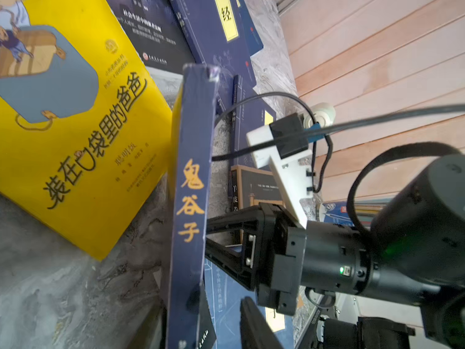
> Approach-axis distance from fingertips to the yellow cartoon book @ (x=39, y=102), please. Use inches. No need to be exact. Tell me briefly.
Something like 3 inches.
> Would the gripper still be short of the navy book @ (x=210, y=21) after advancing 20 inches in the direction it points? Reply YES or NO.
NO
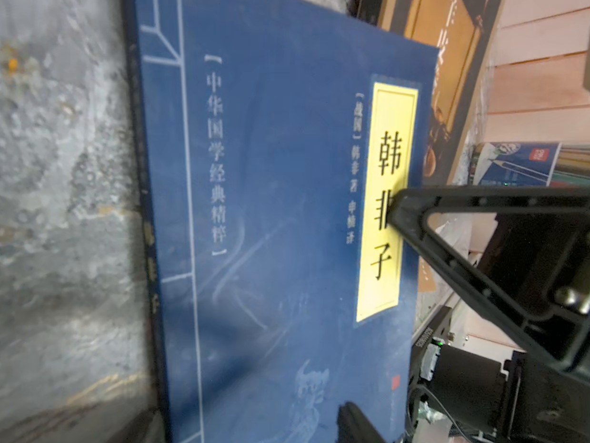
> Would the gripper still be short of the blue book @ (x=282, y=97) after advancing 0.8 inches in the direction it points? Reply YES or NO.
YES
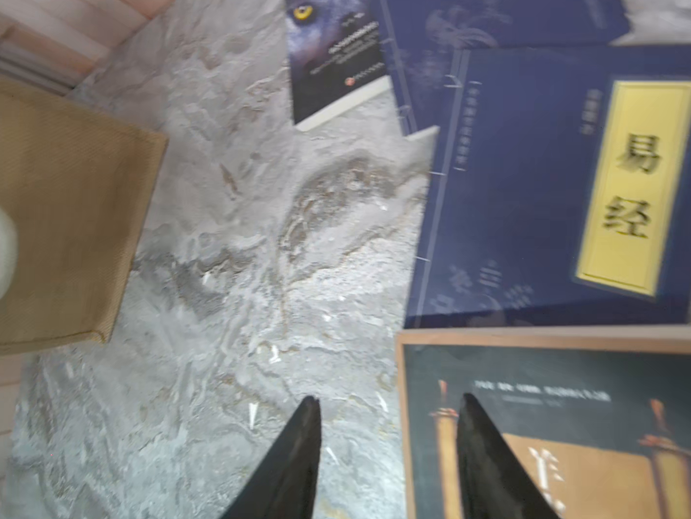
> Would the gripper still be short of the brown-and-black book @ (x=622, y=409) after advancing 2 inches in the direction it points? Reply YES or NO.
NO
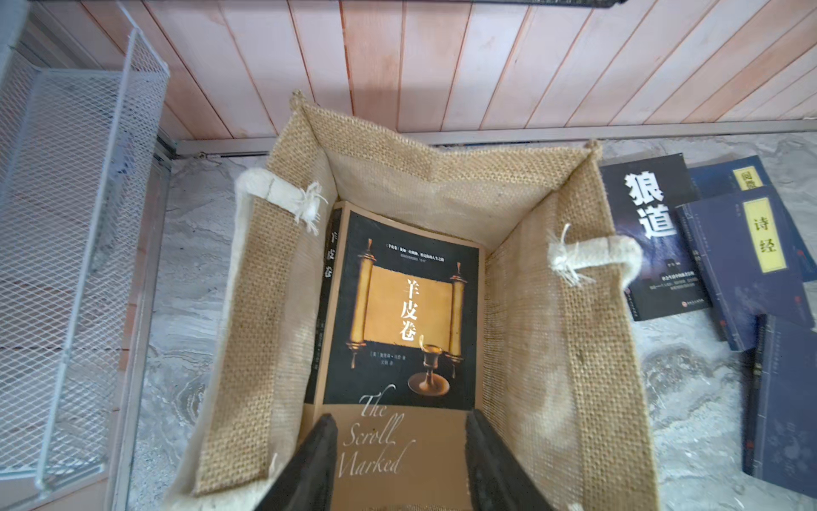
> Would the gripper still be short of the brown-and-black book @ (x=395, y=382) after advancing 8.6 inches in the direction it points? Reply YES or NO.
NO
